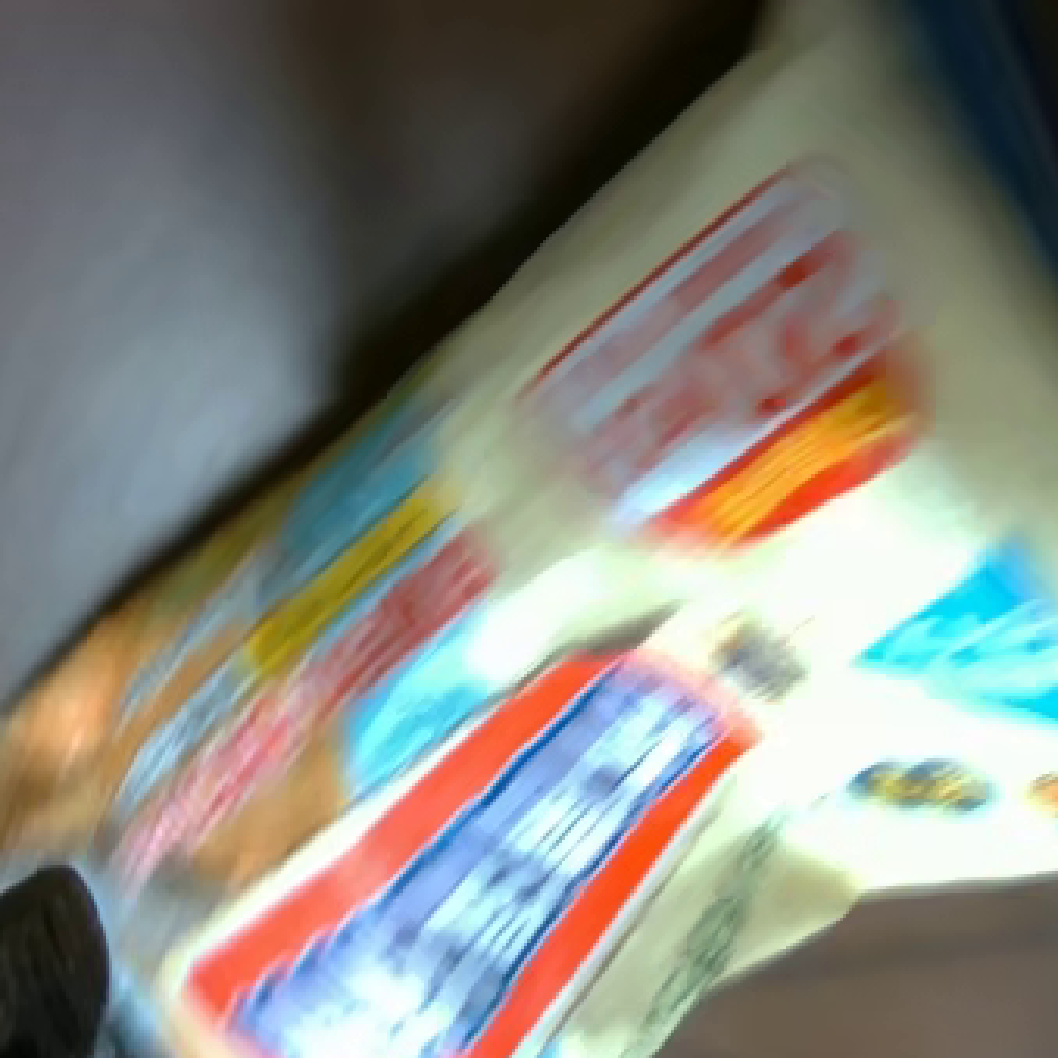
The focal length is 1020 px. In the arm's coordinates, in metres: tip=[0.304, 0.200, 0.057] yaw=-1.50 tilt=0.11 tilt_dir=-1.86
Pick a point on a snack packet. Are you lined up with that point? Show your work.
Snack packet: at (744, 625)
Spot straight below the gripper: (545, 676)
Gap right in the image ≈ 0.027 m
Gap up in the image ≈ 0.007 m
Image right, in the arm's axes = (cos(yaw), sin(yaw)) = (cos(-1.50), sin(-1.50)) = (0.071, -0.997)
Image up, in the arm's axes = (-sin(yaw), cos(yaw)) = (0.997, 0.071)
Move = gap right × image right + gap up × image up = 0.027 × (0.071, -0.997) + 0.007 × (0.997, 0.071) = (0.009, -0.026) m
New position = tip + move = (0.304, 0.200) + (0.009, -0.026) = (0.313, 0.174) m
Distance to move = √(0.009² + (-0.026)²) = 0.028 m
Lined up (within 0.02 m)? 0.028 ≥ 0.02, so no
